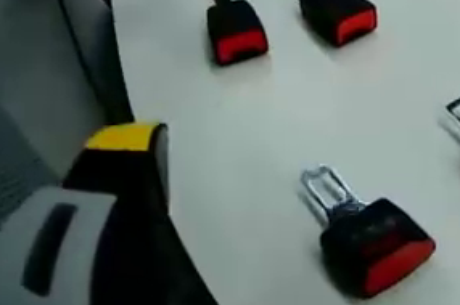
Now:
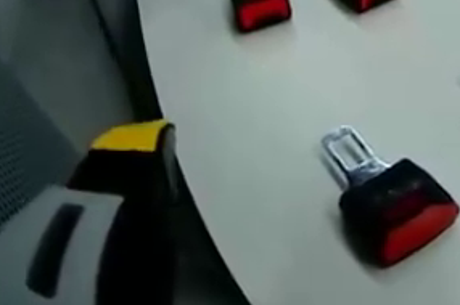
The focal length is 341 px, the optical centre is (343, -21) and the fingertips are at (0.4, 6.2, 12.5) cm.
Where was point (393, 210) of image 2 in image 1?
[372, 246]
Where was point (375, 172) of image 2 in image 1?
[354, 210]
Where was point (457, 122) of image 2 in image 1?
[433, 160]
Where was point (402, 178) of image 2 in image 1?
[380, 216]
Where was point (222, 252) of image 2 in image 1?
[206, 283]
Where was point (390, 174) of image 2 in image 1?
[368, 211]
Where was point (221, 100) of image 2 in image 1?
[200, 134]
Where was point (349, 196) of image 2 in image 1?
[330, 232]
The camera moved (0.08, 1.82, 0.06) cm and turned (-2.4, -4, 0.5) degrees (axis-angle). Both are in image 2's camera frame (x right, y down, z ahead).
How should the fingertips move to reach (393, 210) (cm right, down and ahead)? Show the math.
Same point in image 1: (372, 246)
Lens distortion: too large to triangulate
Depth by eye ≈ 13.3 cm
Right of the camera ≈ 2.4 cm
Down from the camera ≈ 11.0 cm
From the fingertips = (right, down, depth) - fingertips = (2.4, 11.0, 13.3) - (0.4, 6.2, 12.5) = (2.0, 4.8, 0.8) cm
Is that point where the fingertips would close? no
